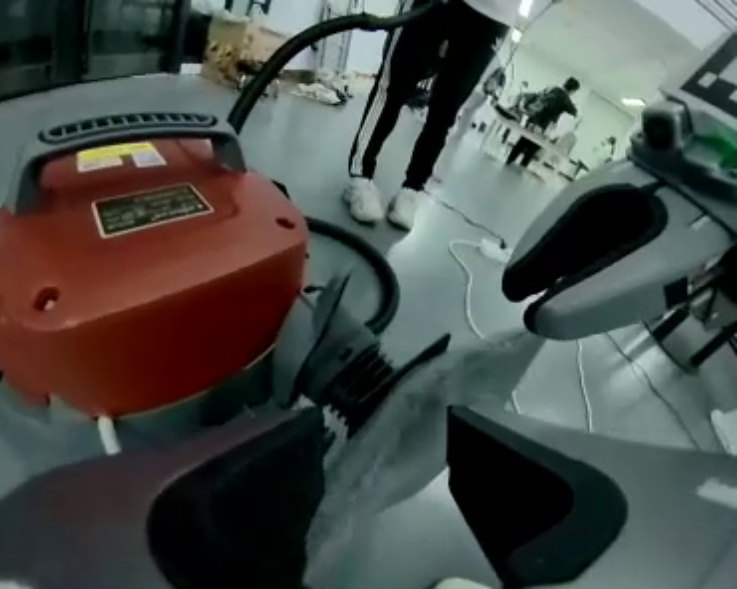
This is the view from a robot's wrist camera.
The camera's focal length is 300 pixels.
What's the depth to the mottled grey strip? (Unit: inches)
About 7.4 in.

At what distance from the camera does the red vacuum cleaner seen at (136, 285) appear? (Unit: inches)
About 4.1 in.

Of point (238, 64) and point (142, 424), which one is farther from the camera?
Point (238, 64).

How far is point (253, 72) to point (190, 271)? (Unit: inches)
About 91.0 in.

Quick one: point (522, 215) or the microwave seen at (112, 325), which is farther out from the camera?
Not found.

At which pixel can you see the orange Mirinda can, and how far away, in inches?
Orange Mirinda can not visible.

